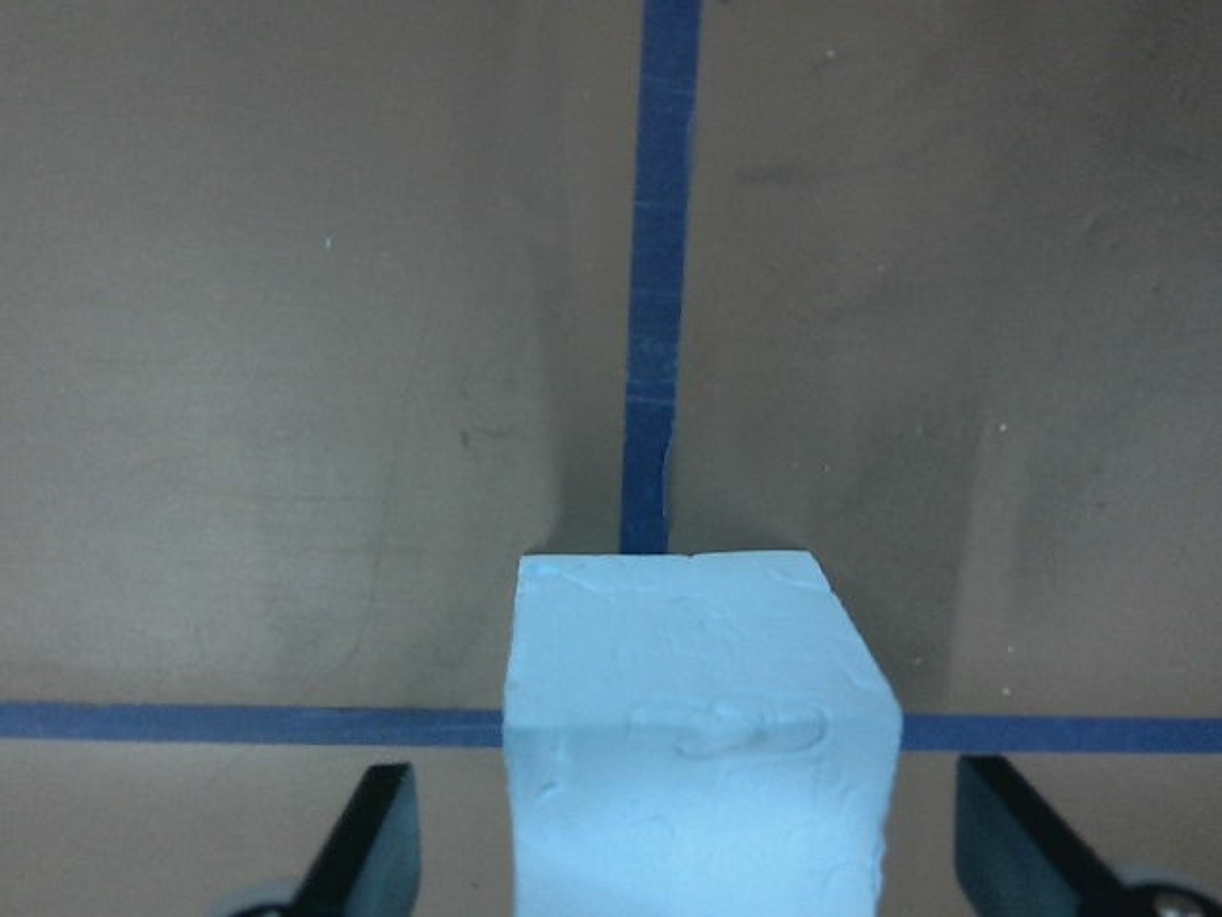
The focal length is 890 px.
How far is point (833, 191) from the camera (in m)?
0.16
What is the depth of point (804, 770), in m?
0.13
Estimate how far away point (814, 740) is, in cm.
13.2
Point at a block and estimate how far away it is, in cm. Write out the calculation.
Position in the image: (701, 711)
Endpoints: (505, 734), (898, 734)
Apparent size = 898 - 505 = 393 px
True size ≈ 5.8 cm
Distance from the camera = focal length * true size / apparent size = 890 * 5.8 / 393 = 13.1 cm
